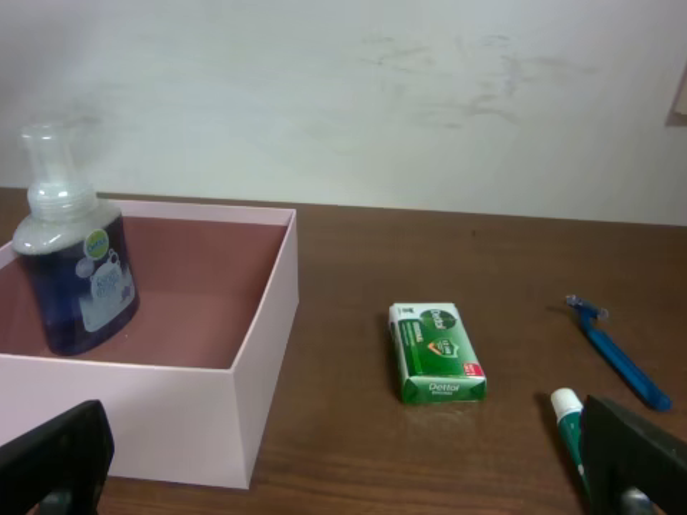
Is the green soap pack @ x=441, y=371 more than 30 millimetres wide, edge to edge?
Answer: yes
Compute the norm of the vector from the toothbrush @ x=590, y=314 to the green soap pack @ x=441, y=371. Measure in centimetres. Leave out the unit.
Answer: 17.9
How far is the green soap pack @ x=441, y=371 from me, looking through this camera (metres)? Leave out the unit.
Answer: 0.315
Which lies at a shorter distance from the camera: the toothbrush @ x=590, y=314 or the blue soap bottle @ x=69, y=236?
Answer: blue soap bottle
